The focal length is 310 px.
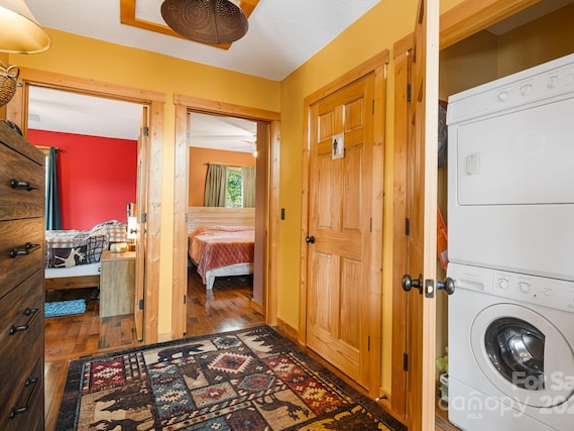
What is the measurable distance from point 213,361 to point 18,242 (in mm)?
1711

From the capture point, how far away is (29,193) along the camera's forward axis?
1.17 meters

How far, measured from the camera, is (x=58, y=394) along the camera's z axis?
1.97 meters

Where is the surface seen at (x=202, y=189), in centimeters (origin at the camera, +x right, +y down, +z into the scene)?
(-193, -60, 711)

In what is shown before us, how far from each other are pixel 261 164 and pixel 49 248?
9.01ft

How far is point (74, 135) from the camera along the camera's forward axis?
5941mm

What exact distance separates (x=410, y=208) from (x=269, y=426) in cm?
141

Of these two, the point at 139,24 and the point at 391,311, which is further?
the point at 139,24

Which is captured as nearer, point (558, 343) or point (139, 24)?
point (558, 343)

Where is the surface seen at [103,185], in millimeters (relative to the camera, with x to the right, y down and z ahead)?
(-3614, -597, 6182)

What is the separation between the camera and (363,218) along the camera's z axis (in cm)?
208

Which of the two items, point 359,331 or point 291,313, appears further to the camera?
point 291,313

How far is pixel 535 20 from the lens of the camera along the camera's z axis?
7.15 feet

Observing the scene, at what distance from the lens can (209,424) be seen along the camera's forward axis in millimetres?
1673

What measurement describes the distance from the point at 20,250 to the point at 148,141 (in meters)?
1.99

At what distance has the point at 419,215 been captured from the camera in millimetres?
1152

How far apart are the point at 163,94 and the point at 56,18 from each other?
836mm

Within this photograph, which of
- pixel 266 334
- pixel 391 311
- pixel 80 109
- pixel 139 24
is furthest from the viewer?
pixel 80 109

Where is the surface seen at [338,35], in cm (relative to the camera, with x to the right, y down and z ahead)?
(40, -139, 239)

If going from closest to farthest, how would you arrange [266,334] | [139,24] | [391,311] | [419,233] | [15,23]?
[419,233]
[15,23]
[391,311]
[139,24]
[266,334]

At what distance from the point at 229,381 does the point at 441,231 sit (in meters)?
1.71

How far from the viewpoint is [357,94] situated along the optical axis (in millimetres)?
2179

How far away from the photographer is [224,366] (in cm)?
229
